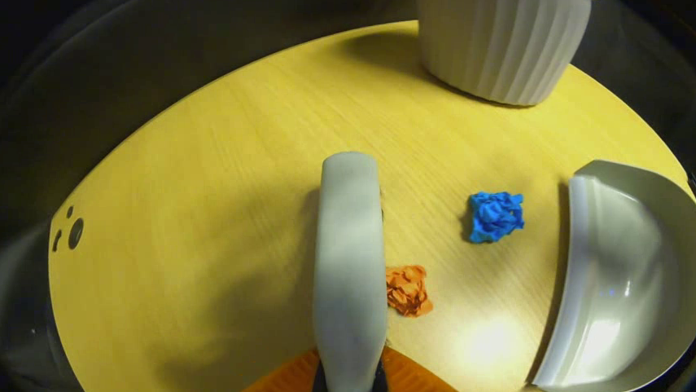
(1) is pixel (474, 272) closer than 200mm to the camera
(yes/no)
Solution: yes
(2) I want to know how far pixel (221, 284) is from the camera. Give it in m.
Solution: 0.17
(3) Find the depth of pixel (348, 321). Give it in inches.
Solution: 4
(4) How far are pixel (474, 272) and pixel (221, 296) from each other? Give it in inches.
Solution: 7
